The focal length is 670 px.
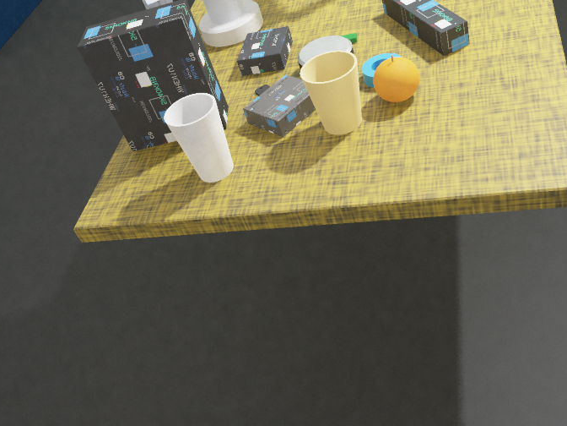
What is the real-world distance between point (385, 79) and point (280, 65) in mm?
234

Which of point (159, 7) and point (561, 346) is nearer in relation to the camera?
point (159, 7)

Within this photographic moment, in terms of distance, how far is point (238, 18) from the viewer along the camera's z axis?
1182 millimetres

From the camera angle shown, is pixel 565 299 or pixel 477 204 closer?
pixel 477 204

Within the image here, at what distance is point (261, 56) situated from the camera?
107.0cm

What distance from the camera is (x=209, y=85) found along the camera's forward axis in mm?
954

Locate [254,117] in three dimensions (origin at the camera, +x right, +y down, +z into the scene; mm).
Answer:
(-42, -138, 966)

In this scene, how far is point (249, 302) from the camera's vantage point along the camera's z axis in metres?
1.61

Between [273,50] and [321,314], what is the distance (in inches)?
26.54

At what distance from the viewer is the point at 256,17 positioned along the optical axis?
1.19 metres

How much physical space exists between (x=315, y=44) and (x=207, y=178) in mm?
292

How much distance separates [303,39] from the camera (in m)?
1.13

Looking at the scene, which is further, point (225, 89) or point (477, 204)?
point (225, 89)

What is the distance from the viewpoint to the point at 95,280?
5.975 ft

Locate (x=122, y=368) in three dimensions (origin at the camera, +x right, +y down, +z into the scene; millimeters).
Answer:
(-378, 364, 1569)

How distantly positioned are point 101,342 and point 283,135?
0.94m

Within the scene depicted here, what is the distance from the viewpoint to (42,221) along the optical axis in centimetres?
209.5
